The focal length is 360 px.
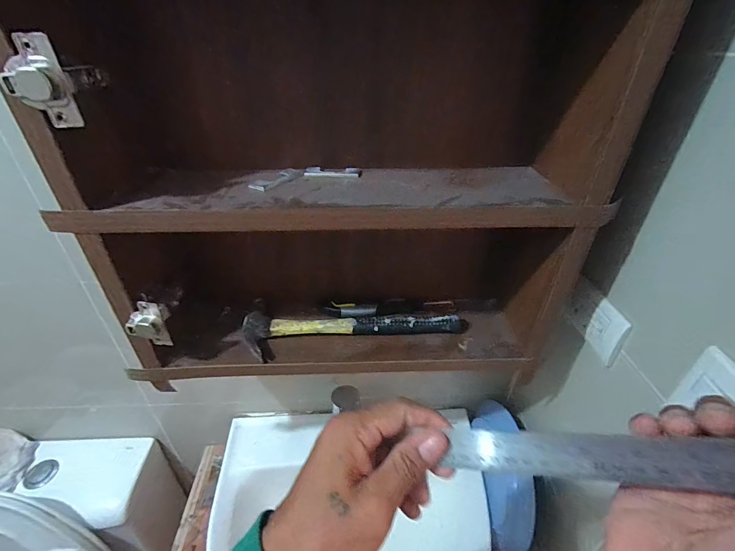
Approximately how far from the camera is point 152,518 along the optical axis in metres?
0.688

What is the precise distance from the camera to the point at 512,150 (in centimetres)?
41.2

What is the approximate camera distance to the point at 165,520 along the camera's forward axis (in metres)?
0.706

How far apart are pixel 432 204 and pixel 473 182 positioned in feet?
0.249

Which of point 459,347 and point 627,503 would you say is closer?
point 627,503

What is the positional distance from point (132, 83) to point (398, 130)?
27.4cm

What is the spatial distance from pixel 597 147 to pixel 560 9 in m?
0.139

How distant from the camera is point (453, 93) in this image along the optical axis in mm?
397

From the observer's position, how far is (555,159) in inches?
14.91

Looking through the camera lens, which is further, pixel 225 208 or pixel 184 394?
pixel 184 394

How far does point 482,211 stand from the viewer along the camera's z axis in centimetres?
34.8

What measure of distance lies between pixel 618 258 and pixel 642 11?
0.252 metres

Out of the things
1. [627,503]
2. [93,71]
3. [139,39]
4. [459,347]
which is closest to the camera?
[627,503]

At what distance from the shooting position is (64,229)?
32.3 cm

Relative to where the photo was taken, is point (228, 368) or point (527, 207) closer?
point (527, 207)

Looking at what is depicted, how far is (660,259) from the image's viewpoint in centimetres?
37.6

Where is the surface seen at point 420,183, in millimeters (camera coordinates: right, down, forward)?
(57, -100, 387)

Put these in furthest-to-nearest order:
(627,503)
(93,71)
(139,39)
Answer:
(139,39) > (93,71) > (627,503)

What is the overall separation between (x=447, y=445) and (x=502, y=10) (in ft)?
1.300

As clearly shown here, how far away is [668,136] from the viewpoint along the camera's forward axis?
1.149ft

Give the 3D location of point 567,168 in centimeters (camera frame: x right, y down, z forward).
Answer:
(20.0, -10.7, 35.8)

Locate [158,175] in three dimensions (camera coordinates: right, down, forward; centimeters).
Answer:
(-23.2, -11.2, 39.6)

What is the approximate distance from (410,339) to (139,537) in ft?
2.131
